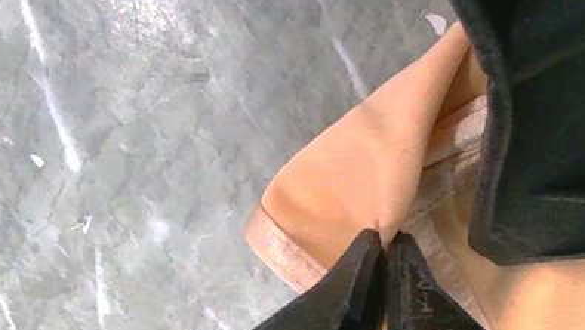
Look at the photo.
1. How far is the surface at 43,52 to the surface at 211,86? I need it in cm. Format: JSON
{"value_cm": 4.3}
2. delta depth the surface at 18,159 vs the surface at 492,17? I need it in cm. Format: JSON
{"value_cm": 12.0}
3. So is the surface at 562,0 further from the camera than 15 cm, would you say? Format: JSON
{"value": false}
4. What's the camera's distance to the surface at 58,68? I need it in cm. Format: JSON
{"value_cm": 17.4}
